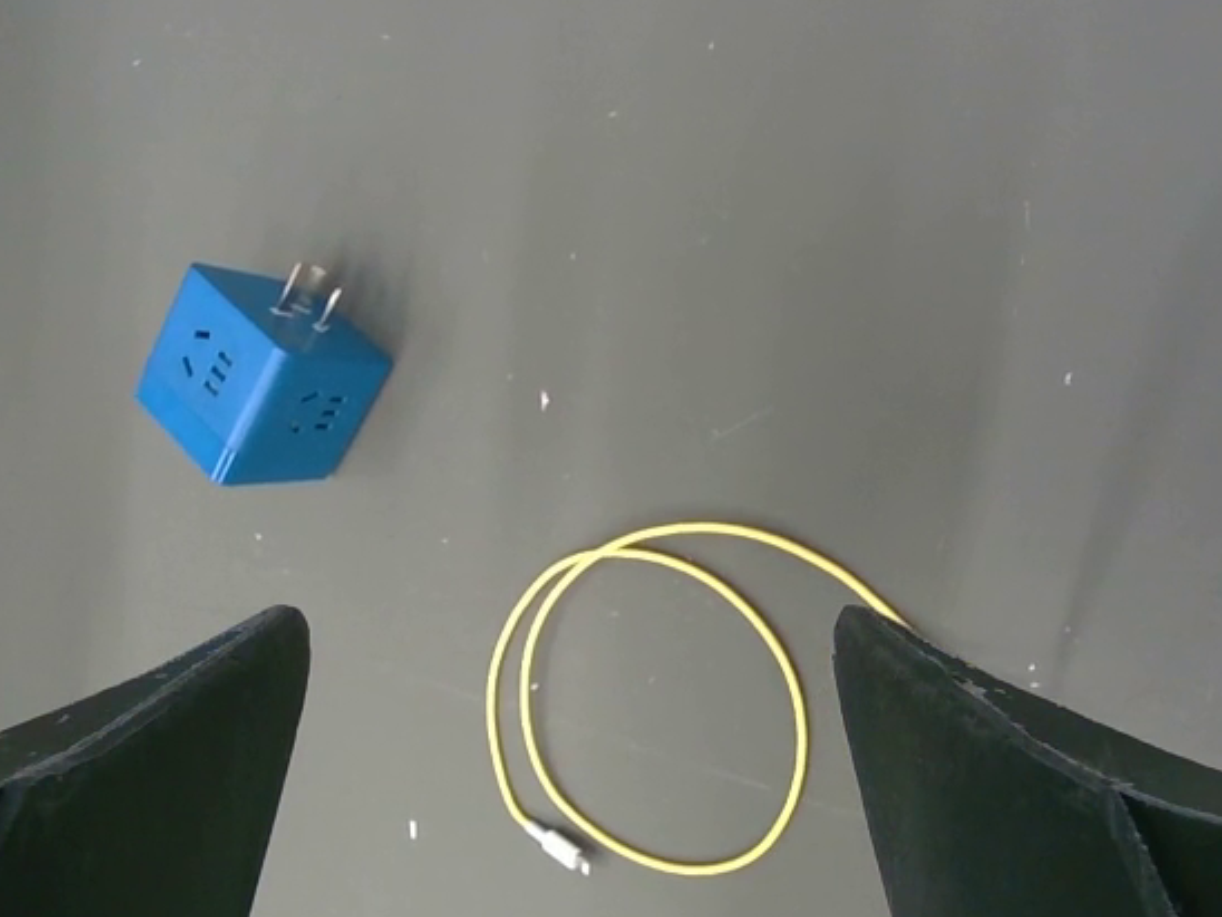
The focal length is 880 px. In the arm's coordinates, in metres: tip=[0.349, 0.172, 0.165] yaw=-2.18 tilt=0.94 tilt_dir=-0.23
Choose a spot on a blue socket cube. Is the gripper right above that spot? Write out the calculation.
Blue socket cube: at (262, 380)
Spot straight below the gripper: (783, 559)
Offset right in the image: about -0.167 m
Offset up in the image: about 0.059 m
Image right, in the arm's axes = (cos(yaw), sin(yaw)) = (cos(-2.18), sin(-2.18)) = (-0.572, -0.820)
Image up, in the arm's axes = (-sin(yaw), cos(yaw)) = (0.820, -0.572)
Move = offset right * image right + offset up * image up = -0.167 * (-0.572, -0.820) + 0.059 * (0.820, -0.572) = (0.144, 0.103) m
Goal = tip + move = (0.349, 0.172) + (0.144, 0.103) = (0.493, 0.275) m
Length of the move = sqrt(0.144^2 + 0.103^2) = 0.177 m
Lined up (within 0.02 m)? 0.177 >= 0.02, so no
